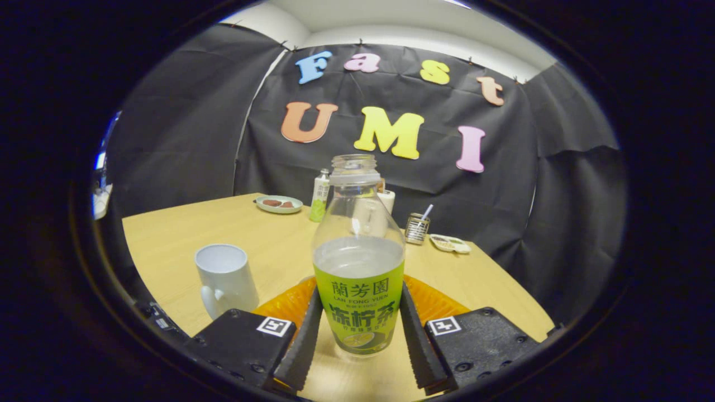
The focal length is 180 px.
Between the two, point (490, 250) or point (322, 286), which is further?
point (490, 250)

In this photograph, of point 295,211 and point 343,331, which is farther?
point 295,211

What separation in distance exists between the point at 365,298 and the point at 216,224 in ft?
1.76

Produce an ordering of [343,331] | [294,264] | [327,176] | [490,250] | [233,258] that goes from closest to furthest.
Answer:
[343,331] → [233,258] → [294,264] → [327,176] → [490,250]

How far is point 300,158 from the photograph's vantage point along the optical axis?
0.86m

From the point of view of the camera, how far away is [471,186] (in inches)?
29.78

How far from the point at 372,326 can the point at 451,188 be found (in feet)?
2.70

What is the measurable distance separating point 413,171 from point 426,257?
488 millimetres

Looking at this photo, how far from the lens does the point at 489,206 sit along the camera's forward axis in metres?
0.73

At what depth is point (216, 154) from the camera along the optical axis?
0.76m

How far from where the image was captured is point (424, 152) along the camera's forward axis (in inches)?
31.15

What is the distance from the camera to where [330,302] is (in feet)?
0.33

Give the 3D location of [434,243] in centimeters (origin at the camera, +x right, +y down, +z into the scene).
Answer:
(24.3, 15.0, 56.6)

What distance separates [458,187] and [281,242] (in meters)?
0.78

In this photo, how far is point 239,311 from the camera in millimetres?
63

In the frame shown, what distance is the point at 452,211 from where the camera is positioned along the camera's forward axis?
794 millimetres

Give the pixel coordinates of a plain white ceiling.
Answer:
[402,22]

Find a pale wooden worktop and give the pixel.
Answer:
(167,235)

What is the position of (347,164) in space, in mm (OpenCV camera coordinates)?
(-9, -28, 107)
